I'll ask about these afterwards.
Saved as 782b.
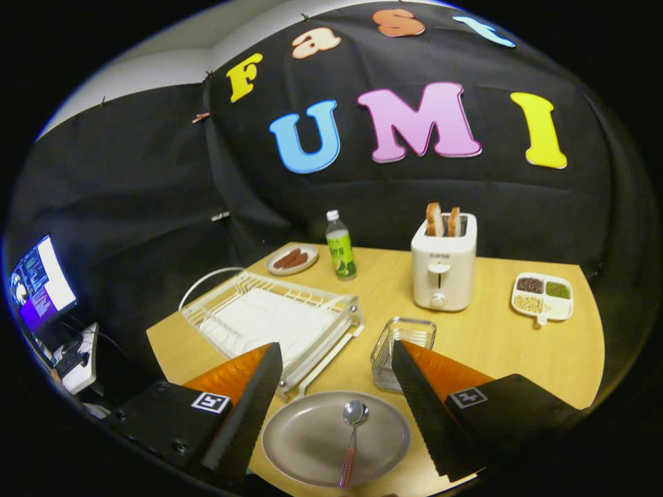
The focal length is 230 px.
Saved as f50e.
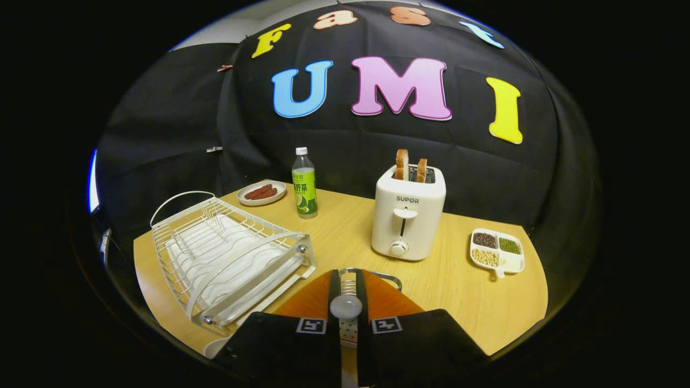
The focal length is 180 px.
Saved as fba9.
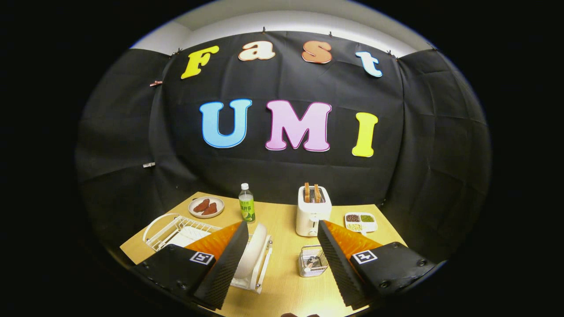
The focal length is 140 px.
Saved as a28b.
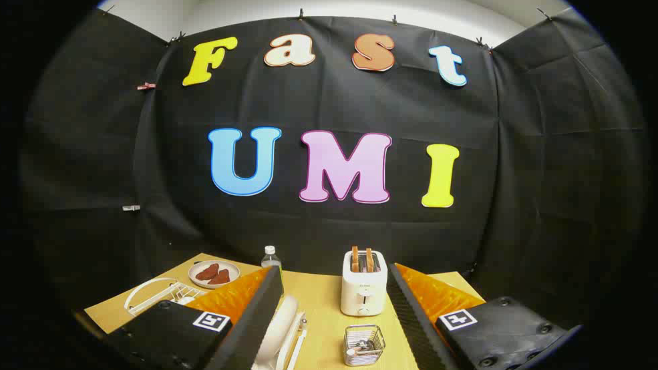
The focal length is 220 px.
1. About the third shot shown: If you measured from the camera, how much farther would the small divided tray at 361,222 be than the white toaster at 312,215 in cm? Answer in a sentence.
Compared with the white toaster at 312,215, the small divided tray at 361,222 is farther from the lens by 9.1 cm.
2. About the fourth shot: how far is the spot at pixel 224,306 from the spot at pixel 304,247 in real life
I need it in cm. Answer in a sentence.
The direct distance between the spot at pixel 304,247 and the spot at pixel 224,306 works out to 81.7 cm.
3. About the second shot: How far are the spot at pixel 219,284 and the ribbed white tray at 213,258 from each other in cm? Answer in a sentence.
The ribbed white tray at 213,258 lies at a distance from the spot at pixel 219,284 of about 9.4 cm.
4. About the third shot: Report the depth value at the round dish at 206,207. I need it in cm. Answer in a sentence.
The round dish at 206,207 is at a depth of 64.3 cm.
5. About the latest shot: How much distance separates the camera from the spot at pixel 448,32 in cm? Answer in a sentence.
In camera coordinates, the spot at pixel 448,32 has a depth of 78.8 cm.
